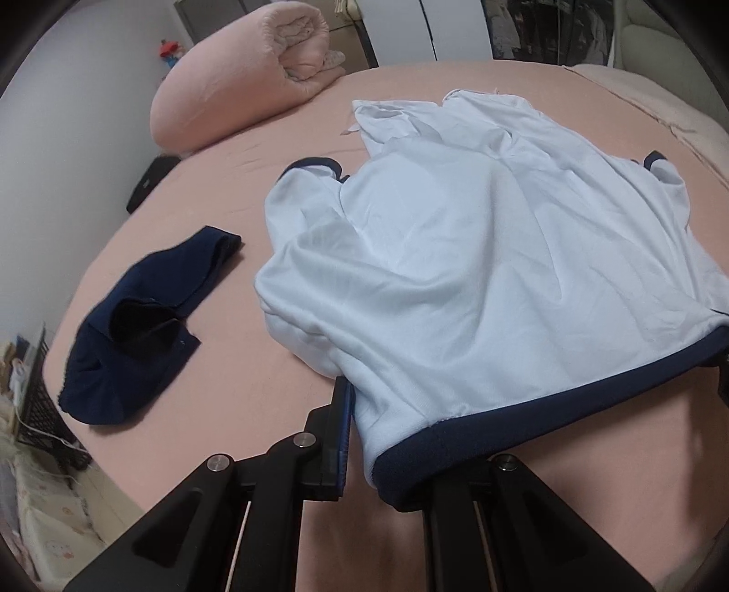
Prompt: Okay, how far behind the pink bed at pixel (x=227, y=159) does the point at (x=171, y=134) sit in mm?
Response: 83mm

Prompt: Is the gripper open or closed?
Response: Open

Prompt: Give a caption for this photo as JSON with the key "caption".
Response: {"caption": "A white garment with navy trim and a navy item lie on a pink bed in front of a black gripper."}

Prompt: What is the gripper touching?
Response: The hem of a garment

